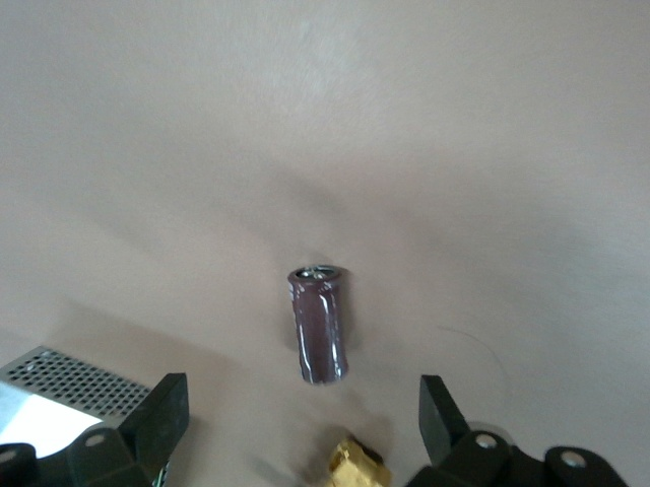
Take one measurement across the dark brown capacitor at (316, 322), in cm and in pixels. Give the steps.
Physical size ≈ 6.6 cm
Edges: (316, 265), (318, 383)
Size in pixels = √((318 - 316)² + (383 - 265)²) = 118 px
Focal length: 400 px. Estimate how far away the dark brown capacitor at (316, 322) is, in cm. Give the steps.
Distance from the camera = focal length × physical size / size in pixels = 400 × 6.6 / 118 = 22.4 cm
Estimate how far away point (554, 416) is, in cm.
23.1
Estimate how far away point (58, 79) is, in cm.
22.8
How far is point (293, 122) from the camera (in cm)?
21.2
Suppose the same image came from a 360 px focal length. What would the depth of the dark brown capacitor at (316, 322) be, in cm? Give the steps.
Distance from the camera = focal length × physical size / size in pixels = 360 × 6.6 / 118 = 20.1 cm
